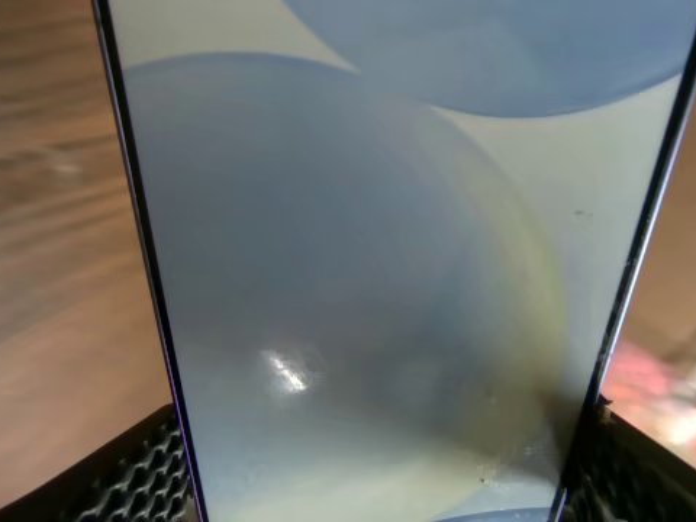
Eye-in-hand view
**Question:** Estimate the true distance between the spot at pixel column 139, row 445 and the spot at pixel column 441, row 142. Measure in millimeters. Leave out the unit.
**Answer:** 64

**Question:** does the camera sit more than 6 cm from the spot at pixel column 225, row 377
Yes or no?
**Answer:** yes

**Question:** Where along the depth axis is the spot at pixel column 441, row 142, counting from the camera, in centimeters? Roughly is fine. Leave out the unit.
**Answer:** 7

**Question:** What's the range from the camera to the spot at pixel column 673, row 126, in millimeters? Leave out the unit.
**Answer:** 64

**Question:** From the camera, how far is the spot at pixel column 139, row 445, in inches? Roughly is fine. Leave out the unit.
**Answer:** 3

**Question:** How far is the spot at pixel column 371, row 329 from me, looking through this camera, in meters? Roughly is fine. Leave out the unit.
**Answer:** 0.08

